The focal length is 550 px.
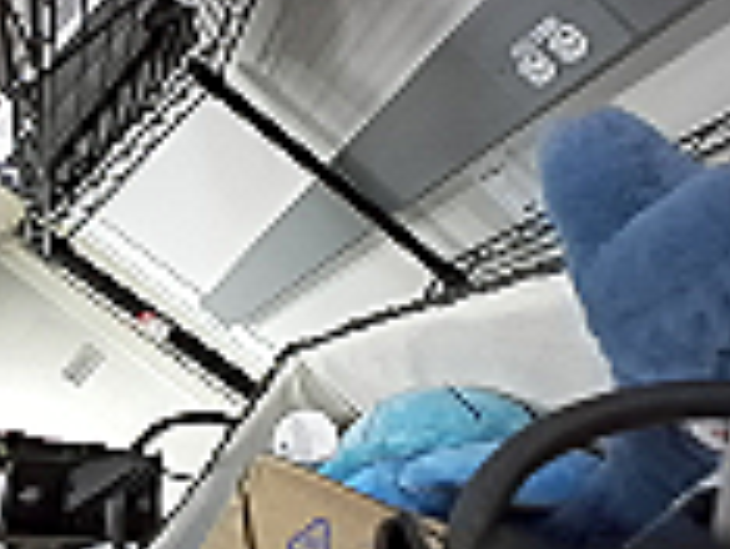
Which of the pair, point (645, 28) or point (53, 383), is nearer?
point (645, 28)

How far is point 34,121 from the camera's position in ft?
1.308

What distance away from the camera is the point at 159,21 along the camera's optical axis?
1.658ft

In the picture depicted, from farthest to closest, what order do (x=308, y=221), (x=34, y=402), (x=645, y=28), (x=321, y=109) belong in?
(x=34, y=402) → (x=308, y=221) → (x=321, y=109) → (x=645, y=28)

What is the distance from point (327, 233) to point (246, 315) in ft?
1.881

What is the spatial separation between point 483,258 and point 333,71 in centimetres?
34.2

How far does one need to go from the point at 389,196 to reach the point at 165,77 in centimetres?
33.7

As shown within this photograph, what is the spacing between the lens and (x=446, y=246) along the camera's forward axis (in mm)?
888

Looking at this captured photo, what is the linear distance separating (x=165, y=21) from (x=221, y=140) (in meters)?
0.415

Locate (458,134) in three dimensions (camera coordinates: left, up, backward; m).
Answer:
(-0.109, 0.164, -0.644)

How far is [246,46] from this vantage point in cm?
75.7

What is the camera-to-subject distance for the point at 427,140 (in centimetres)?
67.7

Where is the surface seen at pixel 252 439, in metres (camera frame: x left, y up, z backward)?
(0.076, -0.112, -0.364)

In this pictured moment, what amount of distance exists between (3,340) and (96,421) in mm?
565

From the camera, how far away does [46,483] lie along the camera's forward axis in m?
0.337

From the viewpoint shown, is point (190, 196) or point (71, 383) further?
point (71, 383)

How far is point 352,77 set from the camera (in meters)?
0.706

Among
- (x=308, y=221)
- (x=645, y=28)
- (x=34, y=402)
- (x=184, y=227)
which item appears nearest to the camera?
(x=645, y=28)

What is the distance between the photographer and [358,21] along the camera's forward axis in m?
0.640

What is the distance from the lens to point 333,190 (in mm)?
784

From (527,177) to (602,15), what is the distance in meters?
0.254

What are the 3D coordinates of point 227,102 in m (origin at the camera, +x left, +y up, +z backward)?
(0.191, 0.238, -0.751)

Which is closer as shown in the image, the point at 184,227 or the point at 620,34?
the point at 620,34
